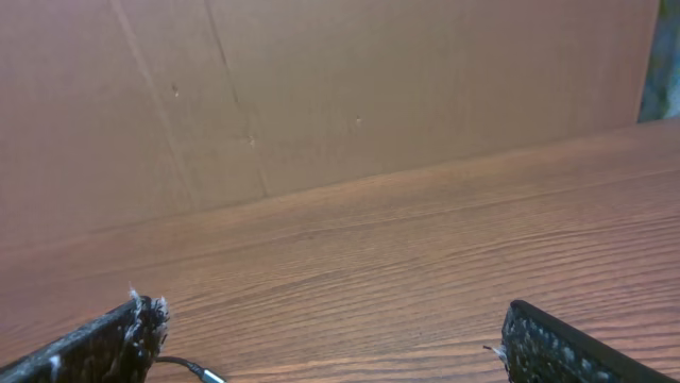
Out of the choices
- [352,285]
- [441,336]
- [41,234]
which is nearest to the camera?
[441,336]

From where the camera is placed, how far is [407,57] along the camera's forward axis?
56.1 cm

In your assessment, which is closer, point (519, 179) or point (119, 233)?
point (519, 179)

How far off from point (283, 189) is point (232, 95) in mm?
192

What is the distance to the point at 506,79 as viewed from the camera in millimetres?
574

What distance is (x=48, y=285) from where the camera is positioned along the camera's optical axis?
1.761 ft

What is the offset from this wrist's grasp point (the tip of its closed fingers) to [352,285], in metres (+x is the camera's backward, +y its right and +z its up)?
(-0.291, 0.017, -0.072)

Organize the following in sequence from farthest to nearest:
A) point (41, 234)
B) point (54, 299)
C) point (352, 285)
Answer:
1. point (41, 234)
2. point (54, 299)
3. point (352, 285)

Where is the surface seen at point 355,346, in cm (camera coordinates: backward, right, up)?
(-31.2, 1.7, -14.2)

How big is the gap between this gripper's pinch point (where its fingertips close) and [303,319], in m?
0.280

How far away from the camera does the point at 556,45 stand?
55.2cm

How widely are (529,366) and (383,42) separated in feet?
1.788

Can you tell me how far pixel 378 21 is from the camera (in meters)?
0.538

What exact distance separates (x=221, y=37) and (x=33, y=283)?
0.502 meters

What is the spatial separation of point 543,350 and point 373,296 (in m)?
0.296

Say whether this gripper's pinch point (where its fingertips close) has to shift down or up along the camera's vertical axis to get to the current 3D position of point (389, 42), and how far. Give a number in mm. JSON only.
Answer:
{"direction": "up", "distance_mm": 272}

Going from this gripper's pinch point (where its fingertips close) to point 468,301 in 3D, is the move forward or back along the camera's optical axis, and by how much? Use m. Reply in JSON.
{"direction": "forward", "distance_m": 0.235}

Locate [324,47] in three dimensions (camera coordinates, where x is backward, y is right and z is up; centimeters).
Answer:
(-55.4, -2.0, 23.0)

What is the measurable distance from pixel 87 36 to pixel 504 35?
667 mm

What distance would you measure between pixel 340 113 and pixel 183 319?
39.4 cm

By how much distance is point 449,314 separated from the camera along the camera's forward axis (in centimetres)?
32.1

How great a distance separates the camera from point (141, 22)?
54.0 centimetres

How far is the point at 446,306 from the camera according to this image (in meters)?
0.330

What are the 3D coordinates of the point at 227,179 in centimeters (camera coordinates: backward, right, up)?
(-65.1, -20.6, 2.1)

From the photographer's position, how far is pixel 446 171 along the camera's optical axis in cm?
59.2

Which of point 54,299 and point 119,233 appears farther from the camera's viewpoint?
point 119,233
